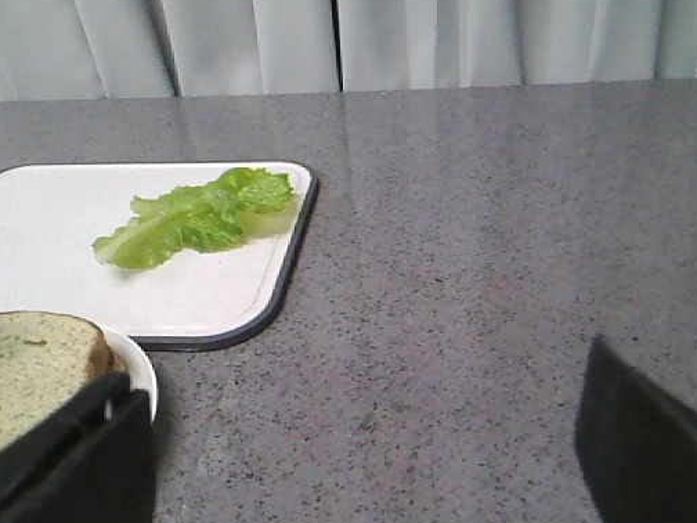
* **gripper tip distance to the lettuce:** 42.4 cm.
